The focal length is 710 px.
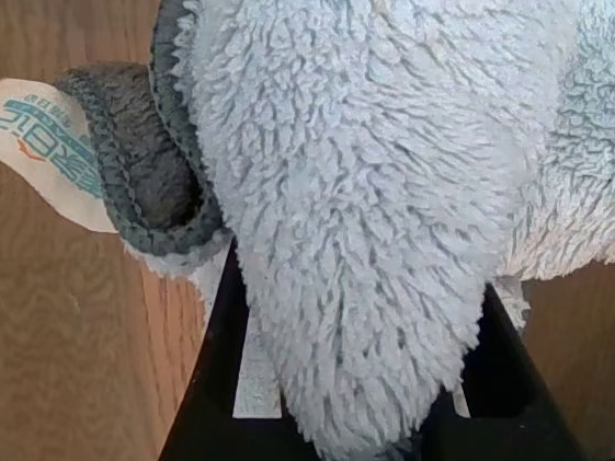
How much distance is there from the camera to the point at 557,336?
0.459 m

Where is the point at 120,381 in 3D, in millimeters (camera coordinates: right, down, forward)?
(-130, 105, 489)

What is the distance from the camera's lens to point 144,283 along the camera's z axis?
0.460m

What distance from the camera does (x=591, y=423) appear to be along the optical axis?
485mm

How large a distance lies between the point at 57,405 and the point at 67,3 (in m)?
0.277

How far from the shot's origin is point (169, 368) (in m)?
0.482

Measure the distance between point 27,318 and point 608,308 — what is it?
1.236ft

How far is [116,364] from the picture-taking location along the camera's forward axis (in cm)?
48.3

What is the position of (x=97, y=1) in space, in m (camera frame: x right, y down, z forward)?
(-0.117, -0.127, 0.392)

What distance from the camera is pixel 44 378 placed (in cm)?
49.1

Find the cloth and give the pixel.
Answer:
(413, 104)

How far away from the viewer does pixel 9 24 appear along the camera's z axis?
0.398m

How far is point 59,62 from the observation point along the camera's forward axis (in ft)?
1.335

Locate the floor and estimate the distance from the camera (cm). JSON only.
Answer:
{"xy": [41, 291], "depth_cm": 46.5}
